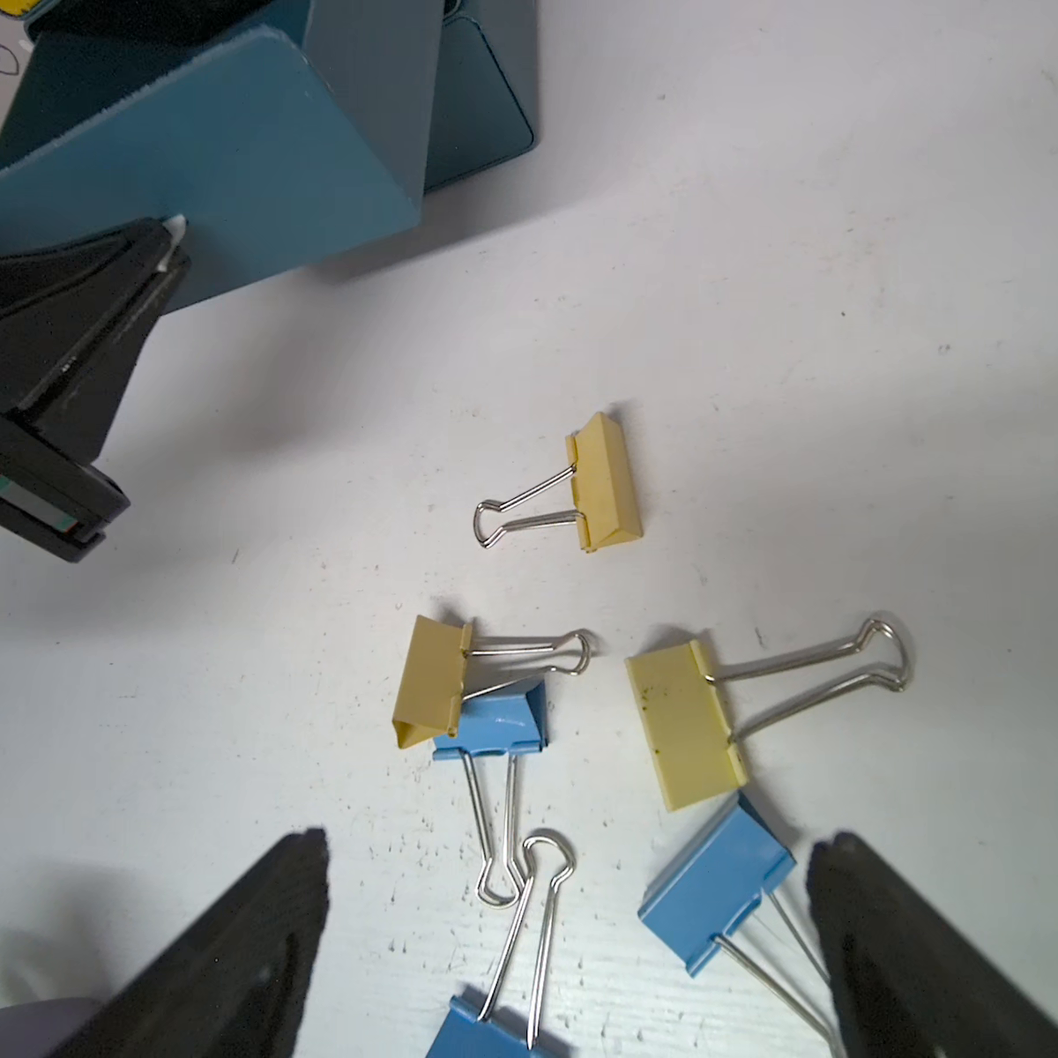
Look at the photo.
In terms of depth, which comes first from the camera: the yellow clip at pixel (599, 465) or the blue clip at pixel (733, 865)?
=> the blue clip
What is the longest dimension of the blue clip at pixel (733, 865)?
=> approximately 51 mm
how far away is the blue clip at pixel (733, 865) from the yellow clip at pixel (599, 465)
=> approximately 148 mm
